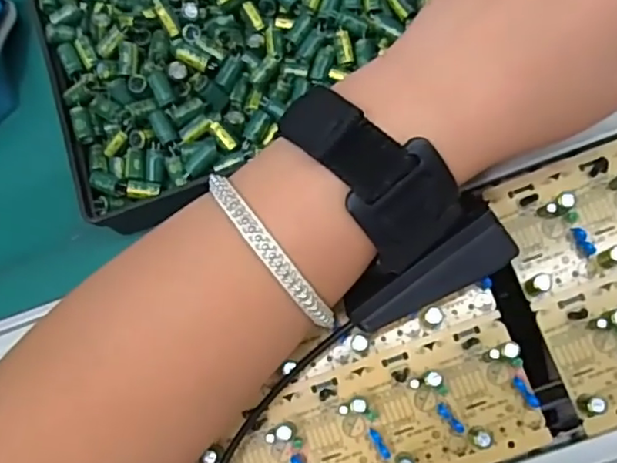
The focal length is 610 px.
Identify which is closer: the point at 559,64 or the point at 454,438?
the point at 559,64

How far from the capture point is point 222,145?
0.27 metres

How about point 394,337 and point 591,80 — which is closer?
point 591,80

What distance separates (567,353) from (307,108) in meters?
0.16

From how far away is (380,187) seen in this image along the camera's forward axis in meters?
0.20

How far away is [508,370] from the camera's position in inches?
10.81

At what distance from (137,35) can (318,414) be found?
0.19 metres

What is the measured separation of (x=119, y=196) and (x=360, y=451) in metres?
0.16

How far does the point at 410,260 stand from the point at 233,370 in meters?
0.08

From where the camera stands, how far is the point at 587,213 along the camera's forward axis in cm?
28.9

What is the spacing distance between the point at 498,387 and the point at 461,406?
0.75 inches

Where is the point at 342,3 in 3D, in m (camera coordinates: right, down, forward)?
(0.015, -0.103, 0.291)

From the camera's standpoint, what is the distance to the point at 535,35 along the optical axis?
8.25 inches

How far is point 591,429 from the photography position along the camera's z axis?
0.874 ft

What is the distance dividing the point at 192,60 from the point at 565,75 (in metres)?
0.15

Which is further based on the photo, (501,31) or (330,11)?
(330,11)

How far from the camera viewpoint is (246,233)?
20.3 cm

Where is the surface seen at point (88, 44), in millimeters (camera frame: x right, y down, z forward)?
(-98, -82, 278)

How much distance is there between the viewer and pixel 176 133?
10.69 inches

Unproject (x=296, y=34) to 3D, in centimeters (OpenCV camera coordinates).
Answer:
(-0.6, -8.8, 28.5)

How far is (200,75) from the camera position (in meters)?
0.27
